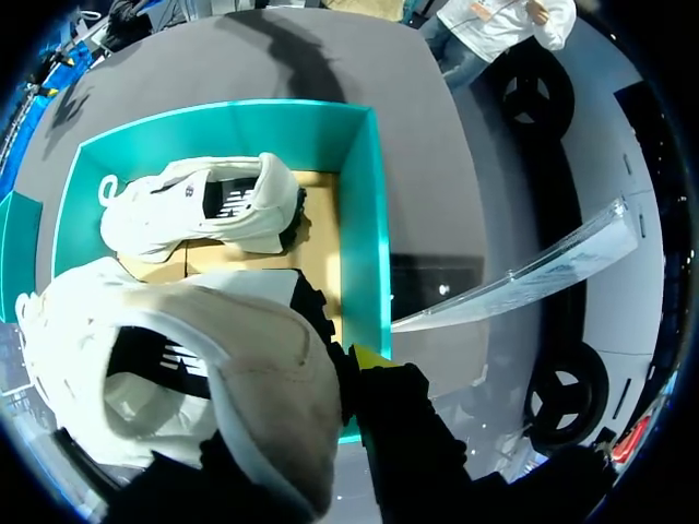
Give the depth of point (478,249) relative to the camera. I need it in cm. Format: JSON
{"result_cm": 36.7}
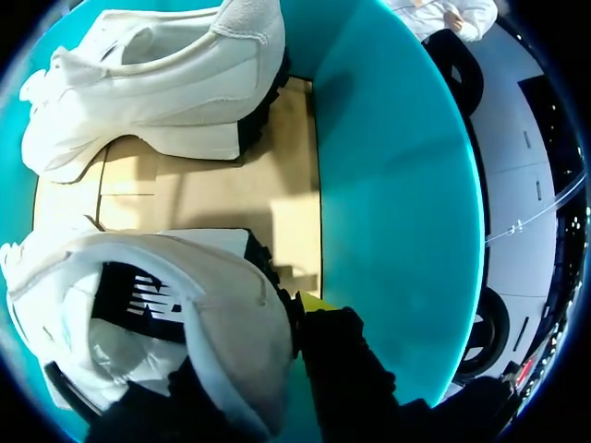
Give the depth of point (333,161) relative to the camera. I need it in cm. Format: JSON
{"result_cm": 15.1}
